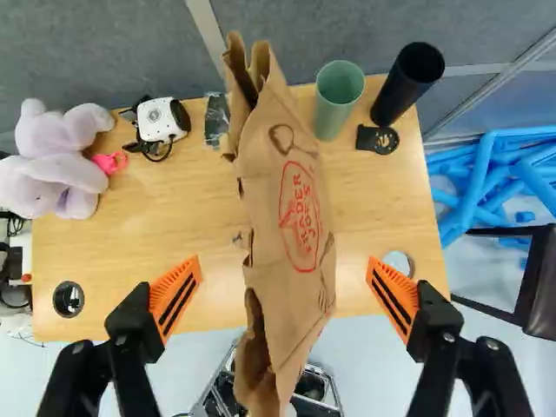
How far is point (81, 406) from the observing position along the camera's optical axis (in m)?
0.081

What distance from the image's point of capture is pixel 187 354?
3.844 feet

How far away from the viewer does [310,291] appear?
0.971ft

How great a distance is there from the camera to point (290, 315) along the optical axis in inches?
9.40

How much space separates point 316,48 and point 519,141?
1290mm

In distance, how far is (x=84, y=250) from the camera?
0.531 m

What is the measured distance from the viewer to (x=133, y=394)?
8.0 cm

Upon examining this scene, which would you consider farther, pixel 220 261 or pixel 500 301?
pixel 500 301

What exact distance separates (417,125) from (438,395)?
61.4cm

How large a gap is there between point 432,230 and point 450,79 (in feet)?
1.696

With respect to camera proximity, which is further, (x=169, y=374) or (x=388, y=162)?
(x=169, y=374)

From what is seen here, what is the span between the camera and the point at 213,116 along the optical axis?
0.537m

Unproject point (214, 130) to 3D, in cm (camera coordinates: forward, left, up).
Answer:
(53.4, 18.6, 22.3)

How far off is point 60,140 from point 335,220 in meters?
0.664

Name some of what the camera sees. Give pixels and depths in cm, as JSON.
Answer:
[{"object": "black cup", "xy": [415, 73], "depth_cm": 42.6}]

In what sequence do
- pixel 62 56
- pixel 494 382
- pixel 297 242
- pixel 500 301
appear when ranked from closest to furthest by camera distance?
pixel 494 382 < pixel 297 242 < pixel 62 56 < pixel 500 301

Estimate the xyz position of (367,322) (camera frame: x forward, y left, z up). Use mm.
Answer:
(1144, -446, -583)

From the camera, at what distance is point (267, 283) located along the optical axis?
0.219m
